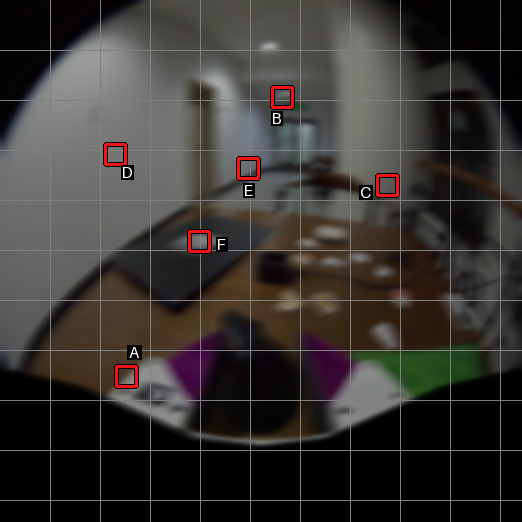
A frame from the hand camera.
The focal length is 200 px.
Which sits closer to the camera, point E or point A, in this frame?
point A

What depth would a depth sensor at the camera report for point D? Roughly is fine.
51 inches

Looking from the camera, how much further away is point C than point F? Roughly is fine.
29 inches

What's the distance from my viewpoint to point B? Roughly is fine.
172 inches

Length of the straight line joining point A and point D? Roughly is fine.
77 inches

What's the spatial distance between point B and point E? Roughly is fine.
100 inches

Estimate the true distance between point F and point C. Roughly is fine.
52 inches

